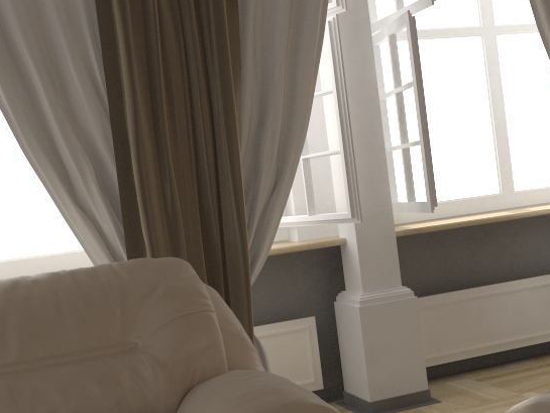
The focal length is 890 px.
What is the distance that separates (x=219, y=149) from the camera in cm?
346

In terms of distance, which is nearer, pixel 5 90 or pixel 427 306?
pixel 5 90

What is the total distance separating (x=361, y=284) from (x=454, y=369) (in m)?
0.91

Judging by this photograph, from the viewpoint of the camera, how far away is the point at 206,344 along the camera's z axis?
265 cm

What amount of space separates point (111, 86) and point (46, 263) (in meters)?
1.14

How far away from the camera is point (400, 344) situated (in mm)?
4095

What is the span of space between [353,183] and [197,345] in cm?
147

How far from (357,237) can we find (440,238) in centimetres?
73

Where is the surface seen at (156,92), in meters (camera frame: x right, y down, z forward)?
(-0.44, -0.43, 3.37)

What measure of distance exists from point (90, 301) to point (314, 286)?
6.26ft

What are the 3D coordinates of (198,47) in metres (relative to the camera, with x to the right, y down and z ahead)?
(-0.29, -0.61, 3.44)

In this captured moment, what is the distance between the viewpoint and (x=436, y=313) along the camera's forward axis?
4.50m

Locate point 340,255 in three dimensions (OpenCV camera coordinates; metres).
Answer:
(0.33, 0.25, 4.46)

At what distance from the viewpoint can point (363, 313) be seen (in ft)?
13.3

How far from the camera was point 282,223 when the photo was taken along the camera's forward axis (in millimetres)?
4390

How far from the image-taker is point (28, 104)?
11.0 feet

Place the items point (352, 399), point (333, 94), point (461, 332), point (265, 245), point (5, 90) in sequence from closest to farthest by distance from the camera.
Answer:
point (5, 90)
point (265, 245)
point (333, 94)
point (352, 399)
point (461, 332)

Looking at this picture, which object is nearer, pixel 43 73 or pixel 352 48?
pixel 43 73

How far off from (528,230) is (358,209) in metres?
1.37

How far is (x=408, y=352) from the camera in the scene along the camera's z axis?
4.11 meters

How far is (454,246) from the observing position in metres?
4.66

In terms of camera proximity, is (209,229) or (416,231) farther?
(416,231)

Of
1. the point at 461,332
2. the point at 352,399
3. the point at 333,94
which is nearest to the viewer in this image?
the point at 333,94
